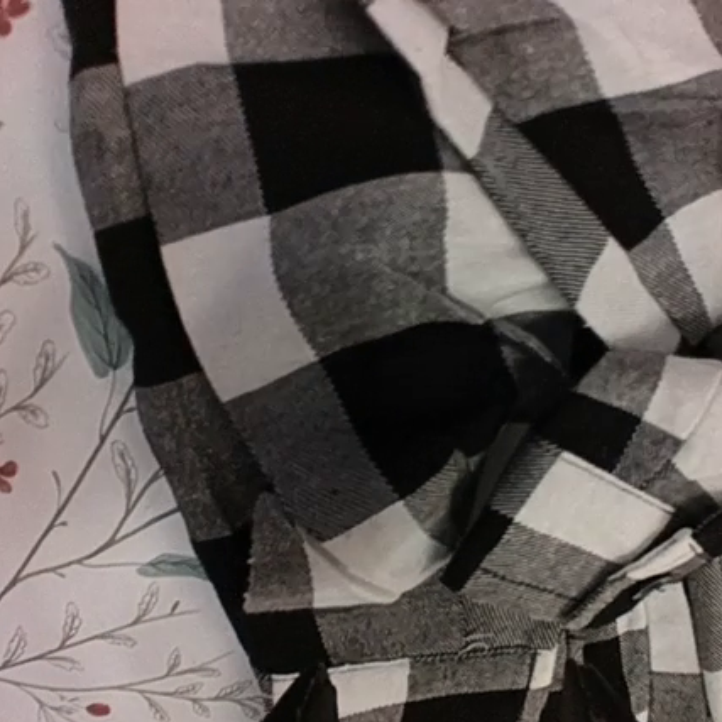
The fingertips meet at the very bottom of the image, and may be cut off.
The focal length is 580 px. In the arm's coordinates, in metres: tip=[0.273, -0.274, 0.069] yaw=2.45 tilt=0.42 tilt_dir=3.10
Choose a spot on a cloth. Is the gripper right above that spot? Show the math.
Cloth: pixel (518, 303)
Where the gripper would land: (398, 595)
Error right in the image ≈ 0.029 m
Error up in the image ≈ 0.065 m
Image right, in the arm's axes = (cos(yaw), sin(yaw)) = (cos(2.45), sin(2.45)) = (-0.770, 0.638)
Image up, in the arm's axes = (-sin(yaw), cos(yaw)) = (-0.638, -0.770)
Move = error right × image right + error up × image up = 0.029 × (-0.770, 0.638) + 0.065 × (-0.638, -0.770) = (-0.064, -0.032) m
New position = tip + move = (0.273, -0.274) + (-0.064, -0.032) = (0.209, -0.306) m
Distance to move = √((-0.064)² + (-0.032)²) = 0.072 m
Lined up (within 0.02 m)? 0.072 ≥ 0.02, so no
